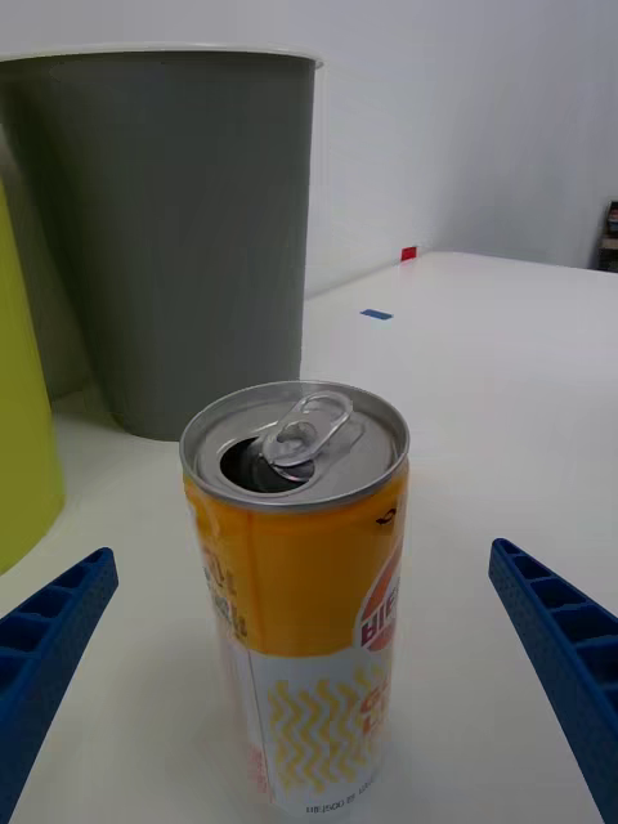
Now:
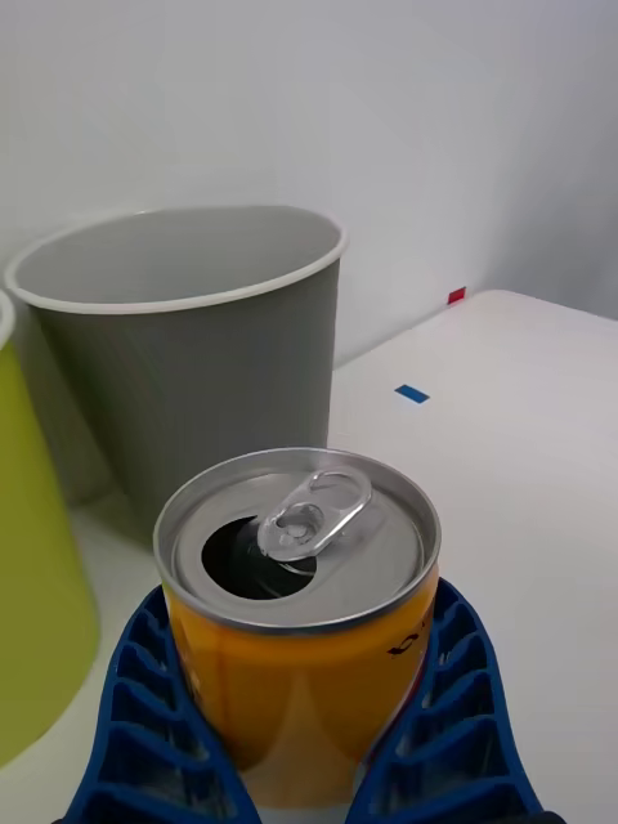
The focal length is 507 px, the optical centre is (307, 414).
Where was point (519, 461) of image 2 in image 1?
[489, 351]
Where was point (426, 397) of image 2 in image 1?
[390, 316]
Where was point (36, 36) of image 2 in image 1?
out of view
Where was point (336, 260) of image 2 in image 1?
[312, 61]
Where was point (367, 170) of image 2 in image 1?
[324, 98]
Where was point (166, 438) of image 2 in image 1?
[145, 241]
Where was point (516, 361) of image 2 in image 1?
[474, 291]
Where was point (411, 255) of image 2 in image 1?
[367, 197]
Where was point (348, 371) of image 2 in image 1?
[316, 304]
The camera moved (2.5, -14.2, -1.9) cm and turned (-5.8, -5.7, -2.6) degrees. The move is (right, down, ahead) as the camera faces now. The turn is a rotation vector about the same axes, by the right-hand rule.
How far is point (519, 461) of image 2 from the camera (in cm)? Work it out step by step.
Match in image 1: (489, 351)
Lens distortion: small
With the camera's turn undone = (489, 351) rotated by (5.8, 5.7, 2.6) degrees = (556, 304)
Shift in y = 304 − 461 = -157 px
Pixels from centre = 304 − 414 = -110 px
Depth = (focal length × move down − pixels from centre × move ahead) ÷ shift = (507 × (-14.2) − (-110) × (-1.9)) ÷ (-157) = (-7199.4 − 209) ÷ (-157) = -7408.4 ÷ (-157) = 47.2 cm
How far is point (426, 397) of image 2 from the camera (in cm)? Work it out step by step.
Match in image 1: (390, 316)
Lens distortion: small
With the camera's turn undone = (390, 316) rotated by (5.8, 5.7, 2.6) degrees = (451, 264)
Shift in y = 264 − 397 = -133 px
Pixels from centre = 264 − 414 = -150 px
Depth = (focal length × move down − pixels from centre × move ahead) ÷ shift = (507 × (-14.2) − (-150) × (-1.9)) ÷ (-133) = (-7199.4 − 285) ÷ (-133) = -7484.4 ÷ (-133) = 56.3 cm
